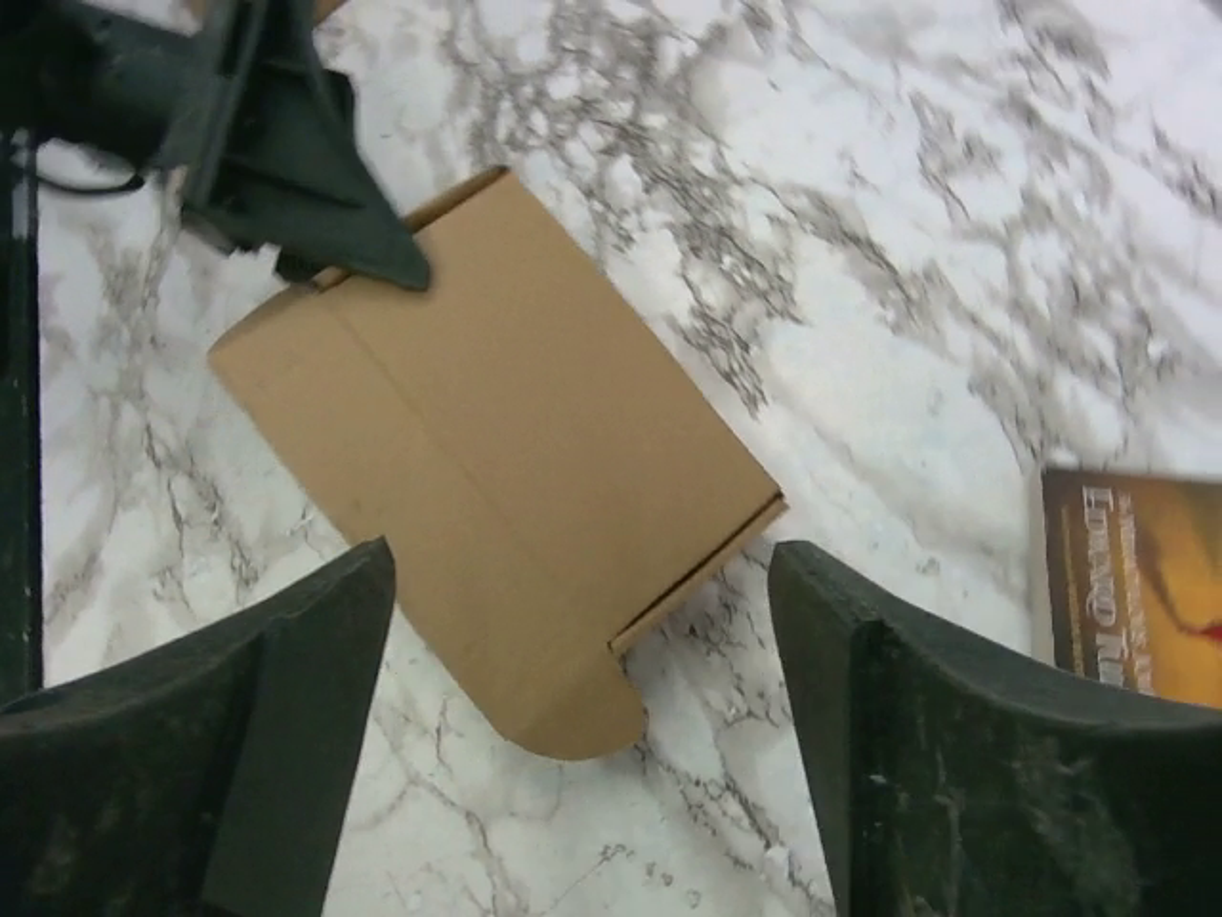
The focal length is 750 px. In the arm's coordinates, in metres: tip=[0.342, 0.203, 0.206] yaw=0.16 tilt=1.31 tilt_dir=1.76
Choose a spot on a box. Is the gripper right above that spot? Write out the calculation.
Box: pixel (499, 421)
Spot straight below the gripper: (647, 686)
Offset right in the picture ≈ -0.047 m
Offset up in the picture ≈ 0.087 m
Picture right, in the arm's axes = (cos(yaw), sin(yaw)) = (cos(0.16), sin(0.16)) = (0.987, 0.159)
Picture up, in the arm's axes = (-sin(yaw), cos(yaw)) = (-0.159, 0.987)
Move = offset right * picture right + offset up * picture up = -0.047 * (0.987, 0.159) + 0.087 * (-0.159, 0.987) = (-0.060, 0.078) m
Target = tip + move = (0.342, 0.203) + (-0.060, 0.078) = (0.282, 0.281) m
Distance to move = sqrt((-0.060)^2 + 0.078^2) = 0.098 m
Lined up (within 0.02 m)? 0.098 >= 0.02, so no
